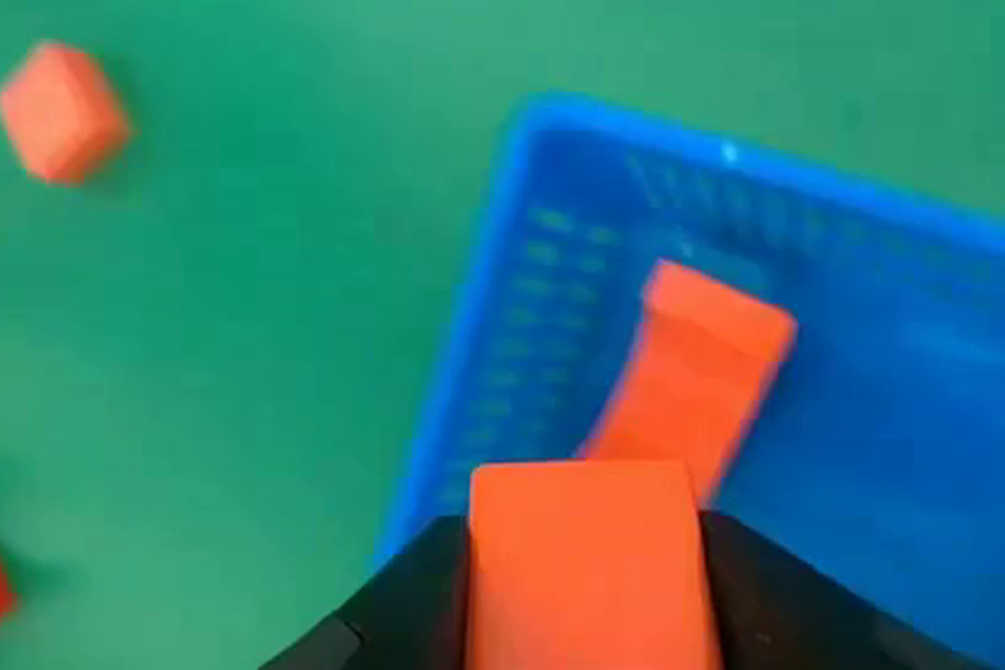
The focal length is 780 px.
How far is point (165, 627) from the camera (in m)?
0.269
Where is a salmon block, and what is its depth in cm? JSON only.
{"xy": [594, 642], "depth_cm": 8.3}
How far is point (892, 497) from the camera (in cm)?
17.5
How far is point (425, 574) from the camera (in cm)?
8.4
